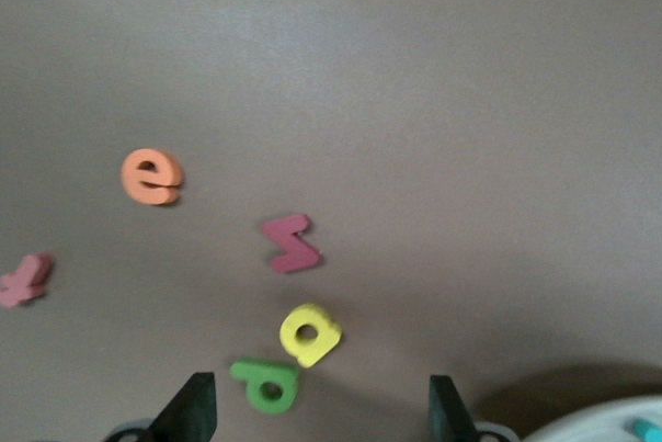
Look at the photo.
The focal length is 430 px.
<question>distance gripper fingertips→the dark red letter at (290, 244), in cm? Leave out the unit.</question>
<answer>6.7</answer>
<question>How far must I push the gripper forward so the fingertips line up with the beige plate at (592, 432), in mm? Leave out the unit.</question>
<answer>26</answer>
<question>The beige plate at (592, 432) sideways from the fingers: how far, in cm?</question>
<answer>right 12.2</answer>
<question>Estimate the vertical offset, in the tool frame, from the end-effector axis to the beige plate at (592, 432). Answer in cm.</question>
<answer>down 3.5</answer>
